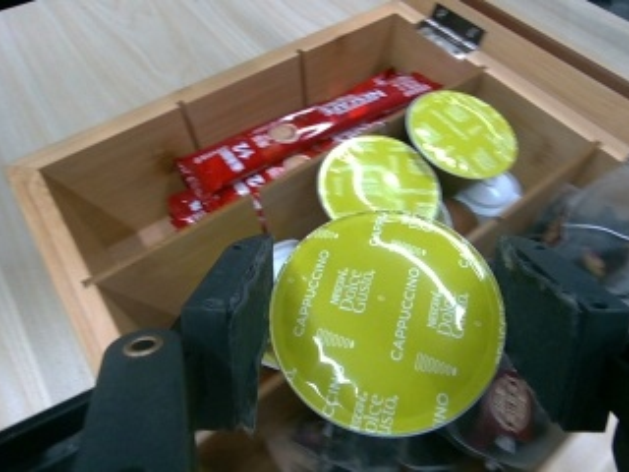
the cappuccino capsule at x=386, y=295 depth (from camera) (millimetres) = 81
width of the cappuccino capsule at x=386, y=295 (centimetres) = 4.3
